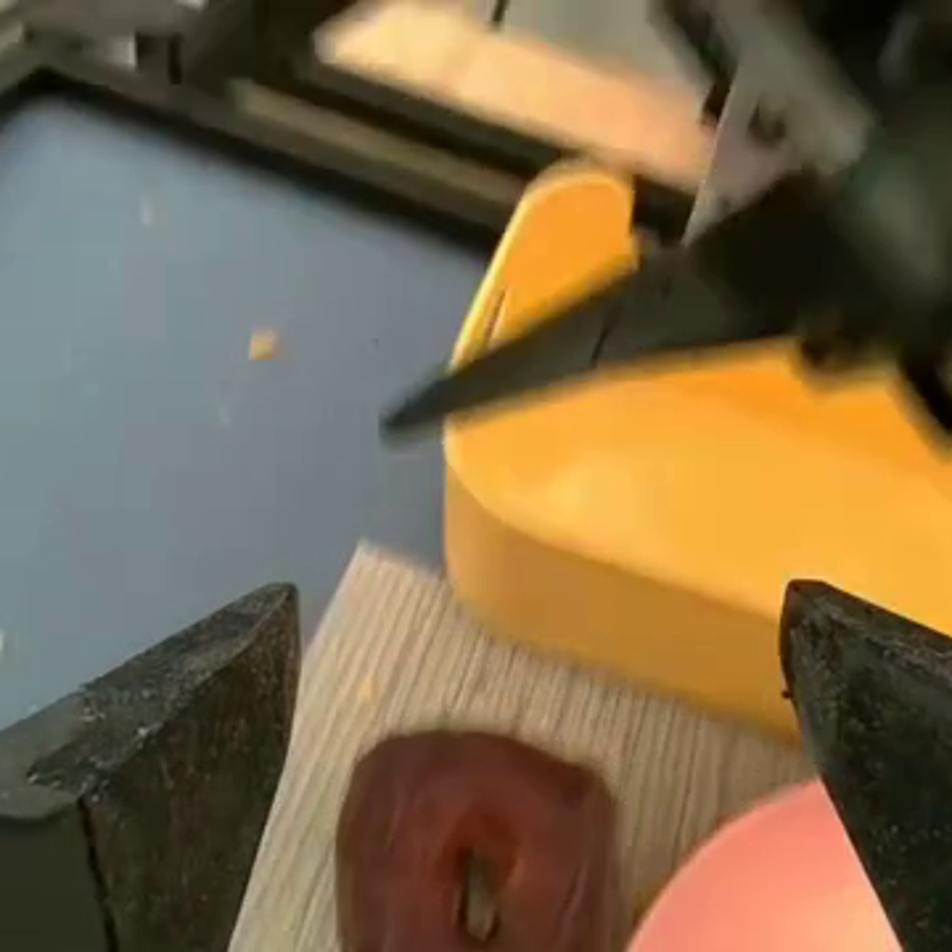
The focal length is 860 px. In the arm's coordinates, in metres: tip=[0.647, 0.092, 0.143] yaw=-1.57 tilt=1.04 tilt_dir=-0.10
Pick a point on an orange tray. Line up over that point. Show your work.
Orange tray: at (694, 485)
Going straight down, the gripper lands at: (459, 813)
Offset right in the picture: about 0.089 m
Offset up in the picture: about 0.135 m
Picture right, in the arm's axes = (cos(yaw), sin(yaw)) = (cos(-1.57), sin(-1.57)) = (0.001, -1.000)
Picture up, in the arm's axes = (-sin(yaw), cos(yaw)) = (1.000, 0.001)
Move = offset right * picture right + offset up * picture up = 0.089 * (0.001, -1.000) + 0.135 * (1.000, 0.001) = (0.135, -0.089) m
Target = tip + move = (0.647, 0.092) + (0.135, -0.089) = (0.782, 0.003) m
Length of the move = sqrt(0.135^2 + (-0.089)^2) = 0.162 m
Lined up to begin with (within 0.02 m)? 0.162 >= 0.02, so no
